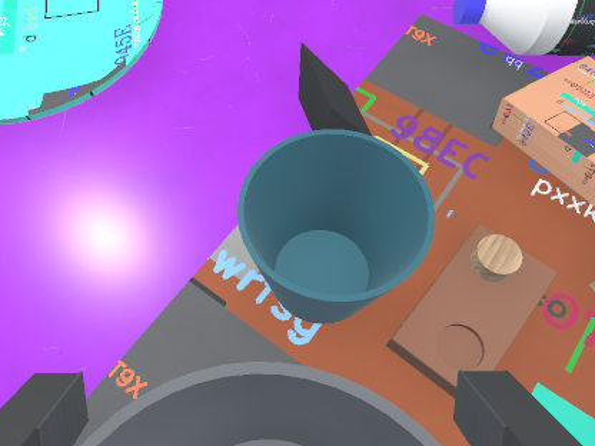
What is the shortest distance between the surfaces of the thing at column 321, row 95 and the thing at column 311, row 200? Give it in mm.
around 46 millimetres
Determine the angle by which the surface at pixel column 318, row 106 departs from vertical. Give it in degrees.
around 0 degrees
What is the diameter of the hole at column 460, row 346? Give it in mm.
around 25 millimetres
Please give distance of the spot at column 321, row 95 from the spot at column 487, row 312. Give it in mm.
around 160 millimetres
